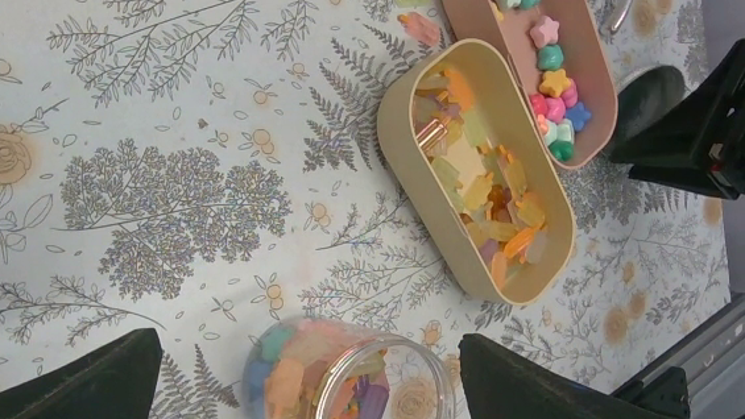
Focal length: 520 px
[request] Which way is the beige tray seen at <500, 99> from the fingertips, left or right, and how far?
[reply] 0.13 m right.
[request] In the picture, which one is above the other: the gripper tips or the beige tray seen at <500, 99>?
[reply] The beige tray seen at <500, 99>.
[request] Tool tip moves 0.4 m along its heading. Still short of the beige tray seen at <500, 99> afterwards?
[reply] No.
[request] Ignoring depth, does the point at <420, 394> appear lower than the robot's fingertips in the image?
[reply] Yes.
